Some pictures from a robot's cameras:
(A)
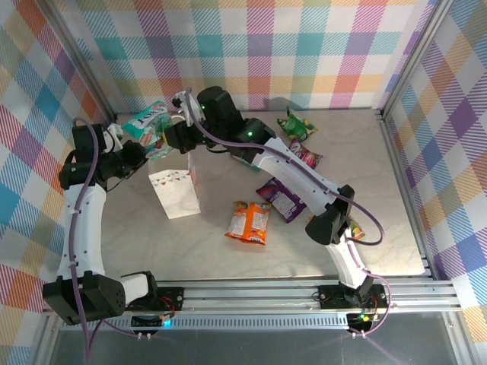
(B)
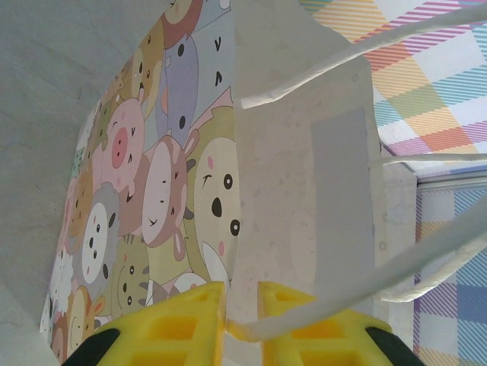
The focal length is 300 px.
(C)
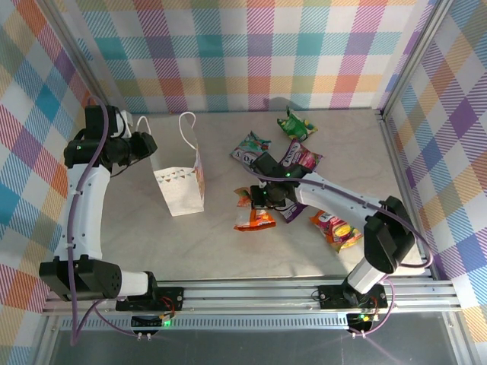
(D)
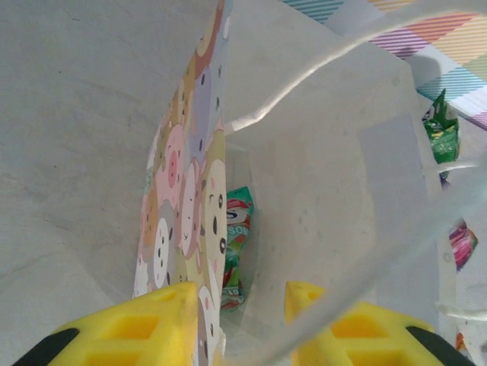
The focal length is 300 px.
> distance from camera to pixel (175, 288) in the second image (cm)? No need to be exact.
12
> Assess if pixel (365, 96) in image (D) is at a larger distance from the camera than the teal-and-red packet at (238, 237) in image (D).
no
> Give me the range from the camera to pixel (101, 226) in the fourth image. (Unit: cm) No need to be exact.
33
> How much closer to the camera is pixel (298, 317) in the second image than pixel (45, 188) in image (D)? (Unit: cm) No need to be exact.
25
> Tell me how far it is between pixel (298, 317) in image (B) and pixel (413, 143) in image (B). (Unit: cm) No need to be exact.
84
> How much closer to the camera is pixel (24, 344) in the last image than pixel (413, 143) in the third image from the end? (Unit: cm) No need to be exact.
48
